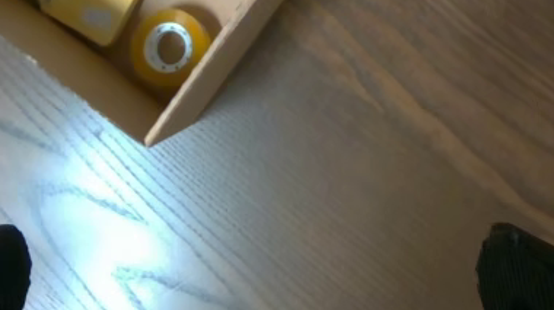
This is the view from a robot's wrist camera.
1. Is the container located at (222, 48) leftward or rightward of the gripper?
Left.
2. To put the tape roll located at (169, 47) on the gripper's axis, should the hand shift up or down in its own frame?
Down.
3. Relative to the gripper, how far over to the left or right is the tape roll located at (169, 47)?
2.3 inches to the left.
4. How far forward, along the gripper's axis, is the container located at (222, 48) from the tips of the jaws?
~6.7 inches.
